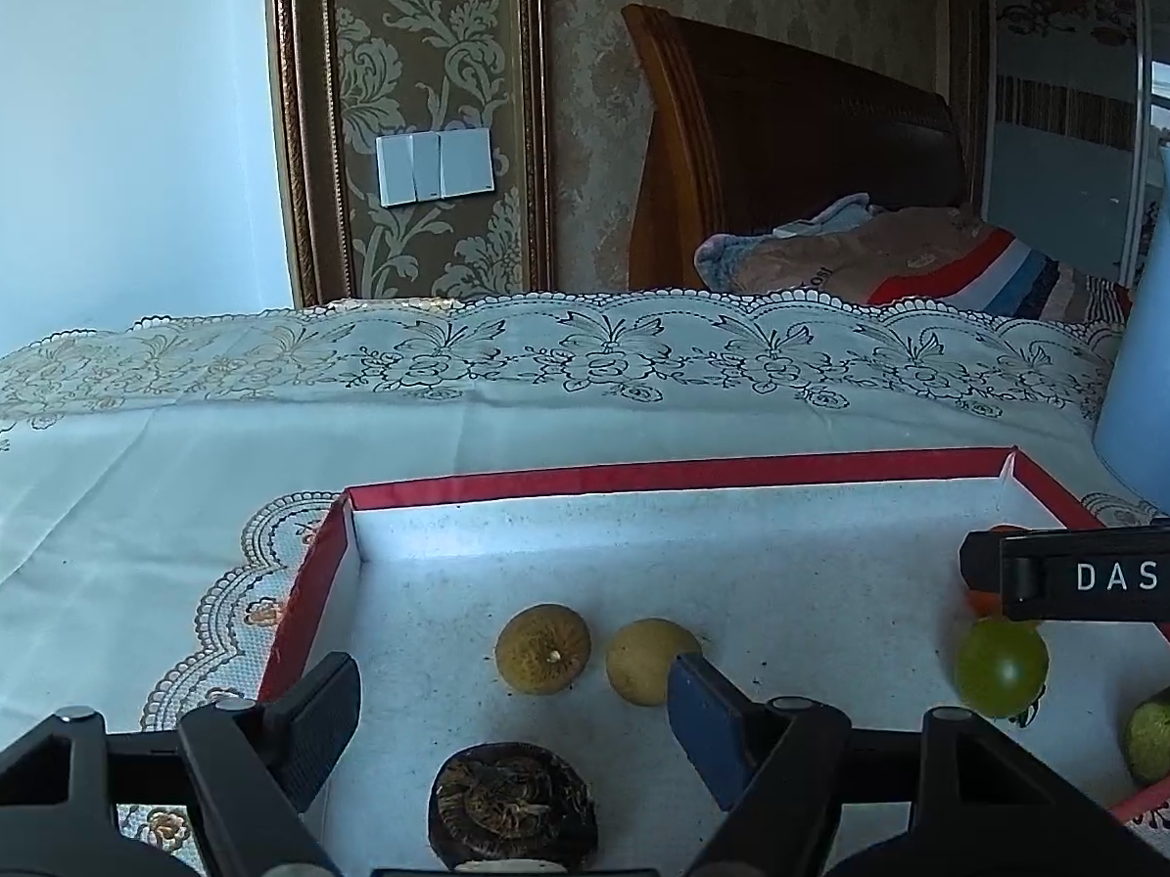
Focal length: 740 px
Does the brown fruit located at [541, 650] measure over 0.06 m across? True or false?
Answer: false
For the green tomato located at [1004, 659] to end up at the brown fruit located at [541, 650], does it shift right or left?
Answer: left
